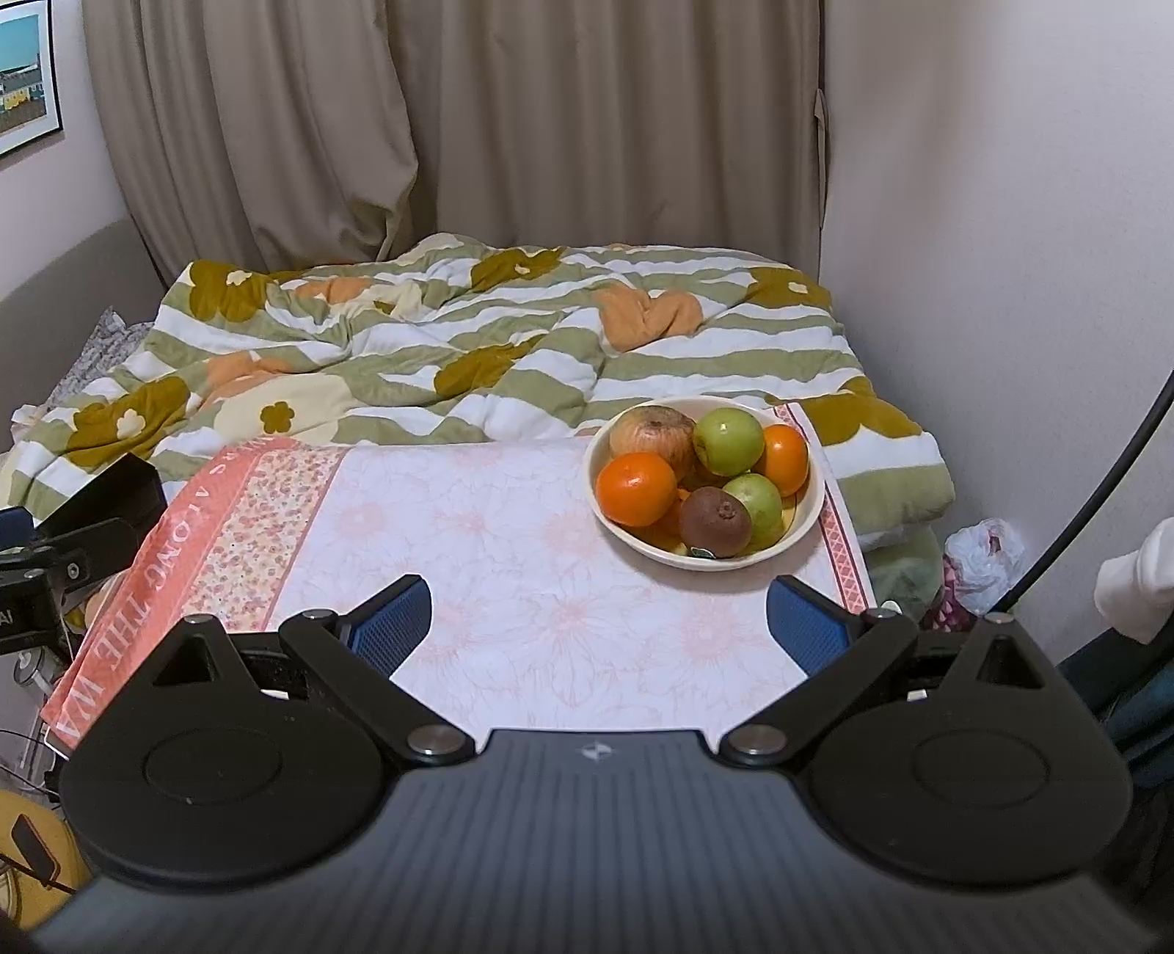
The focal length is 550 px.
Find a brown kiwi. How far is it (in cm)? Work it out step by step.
Pixel: (715, 521)
Edges: (681, 509), (751, 534)
Apparent size = sqrt((751 - 681)**2 + (534 - 509)**2) = 74 px
Real size ~ 5.2 cm
Depth = focal length * real size / apparent size = 550 * 5.2 / 74 = 38.6 cm
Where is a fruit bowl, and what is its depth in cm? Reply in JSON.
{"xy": [808, 501], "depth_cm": 41.9}
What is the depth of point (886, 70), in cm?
79.8
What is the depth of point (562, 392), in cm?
85.8
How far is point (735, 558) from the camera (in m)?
0.401
